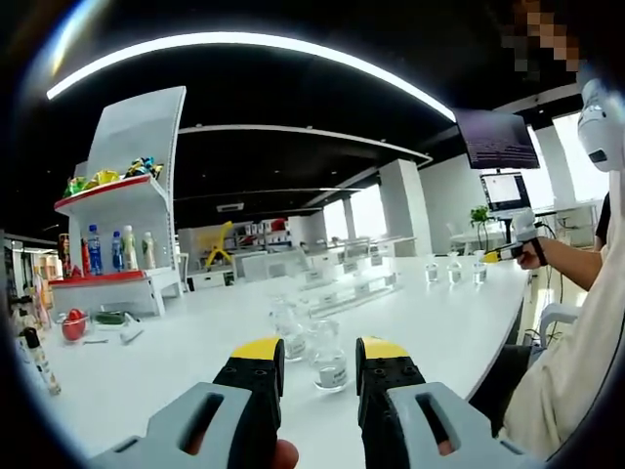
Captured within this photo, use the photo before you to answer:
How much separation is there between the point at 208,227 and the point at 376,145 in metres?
5.260

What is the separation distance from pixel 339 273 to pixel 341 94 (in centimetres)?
281.2

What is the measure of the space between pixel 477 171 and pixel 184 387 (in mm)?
5630

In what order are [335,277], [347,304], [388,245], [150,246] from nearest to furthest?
[347,304]
[335,277]
[150,246]
[388,245]

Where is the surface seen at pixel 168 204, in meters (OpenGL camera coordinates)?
(-0.775, 0.174, -0.851)

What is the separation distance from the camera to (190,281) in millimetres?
2102

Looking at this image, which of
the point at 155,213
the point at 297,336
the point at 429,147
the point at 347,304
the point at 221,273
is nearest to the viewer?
the point at 297,336

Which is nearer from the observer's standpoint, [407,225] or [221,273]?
[221,273]

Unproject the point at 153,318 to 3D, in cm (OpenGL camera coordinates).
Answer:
(-59.6, -28.7, -52.7)

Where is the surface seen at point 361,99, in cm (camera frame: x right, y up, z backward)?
(63.9, 207.5, -253.2)

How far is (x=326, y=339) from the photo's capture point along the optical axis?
0.711ft

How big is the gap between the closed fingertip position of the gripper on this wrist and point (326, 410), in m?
0.150

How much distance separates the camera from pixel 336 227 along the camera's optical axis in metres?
5.846

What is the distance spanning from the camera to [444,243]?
4.822 m

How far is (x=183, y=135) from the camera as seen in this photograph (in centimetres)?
239.8

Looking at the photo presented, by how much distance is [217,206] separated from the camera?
17.851 feet

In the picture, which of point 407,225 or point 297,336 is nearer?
point 297,336

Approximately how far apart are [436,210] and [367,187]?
6.777 feet

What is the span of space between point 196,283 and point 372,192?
497.6 cm

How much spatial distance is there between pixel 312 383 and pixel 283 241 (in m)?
5.682

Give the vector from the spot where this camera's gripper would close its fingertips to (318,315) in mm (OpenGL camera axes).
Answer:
(2, -141, -371)

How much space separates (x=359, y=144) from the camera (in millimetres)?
3837

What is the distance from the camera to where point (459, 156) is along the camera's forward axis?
4054mm

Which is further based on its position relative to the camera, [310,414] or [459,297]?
[459,297]

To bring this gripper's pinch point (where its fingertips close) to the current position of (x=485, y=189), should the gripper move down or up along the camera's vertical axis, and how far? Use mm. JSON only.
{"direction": "up", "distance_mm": 321}

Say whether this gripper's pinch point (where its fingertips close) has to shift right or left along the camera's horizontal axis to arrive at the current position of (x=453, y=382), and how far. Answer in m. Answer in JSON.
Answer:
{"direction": "right", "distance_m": 0.161}

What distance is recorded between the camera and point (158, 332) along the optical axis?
1.320ft
